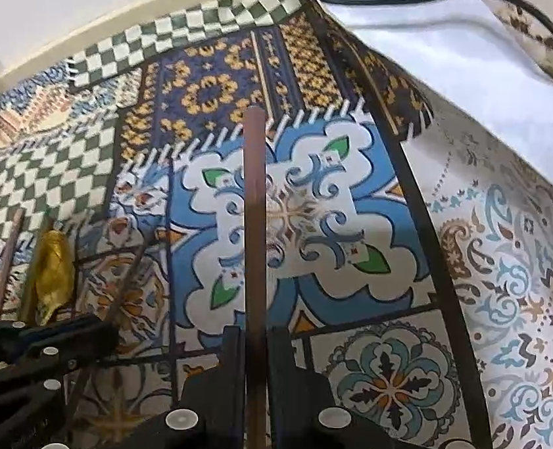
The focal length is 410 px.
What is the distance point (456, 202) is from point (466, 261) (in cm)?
3.3

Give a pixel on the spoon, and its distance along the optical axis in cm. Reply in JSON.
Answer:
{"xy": [53, 266], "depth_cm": 21.5}

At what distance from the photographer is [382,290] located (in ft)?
0.598

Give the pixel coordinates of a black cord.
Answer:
(394, 2)

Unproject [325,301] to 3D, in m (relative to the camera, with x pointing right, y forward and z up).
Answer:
(0.023, 0.185, -0.035)

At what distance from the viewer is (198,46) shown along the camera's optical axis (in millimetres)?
314

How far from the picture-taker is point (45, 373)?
13.4 centimetres

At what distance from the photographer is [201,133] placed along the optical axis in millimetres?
260

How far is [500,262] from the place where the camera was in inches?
6.74

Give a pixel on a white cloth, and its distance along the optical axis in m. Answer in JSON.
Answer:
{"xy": [425, 23], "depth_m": 0.237}

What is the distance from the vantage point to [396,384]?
0.159m

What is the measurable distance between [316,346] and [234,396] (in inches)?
3.54

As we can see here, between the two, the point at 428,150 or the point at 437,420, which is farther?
the point at 428,150

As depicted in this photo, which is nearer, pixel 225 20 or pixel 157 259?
pixel 157 259

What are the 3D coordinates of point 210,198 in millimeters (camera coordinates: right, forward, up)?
(-38, 228, 15)

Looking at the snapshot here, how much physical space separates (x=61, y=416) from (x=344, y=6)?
0.937 feet

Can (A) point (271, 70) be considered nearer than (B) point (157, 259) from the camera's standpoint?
No

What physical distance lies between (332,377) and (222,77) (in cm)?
22.2

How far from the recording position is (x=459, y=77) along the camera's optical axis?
22.6 centimetres

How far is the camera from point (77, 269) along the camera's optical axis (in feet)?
0.741
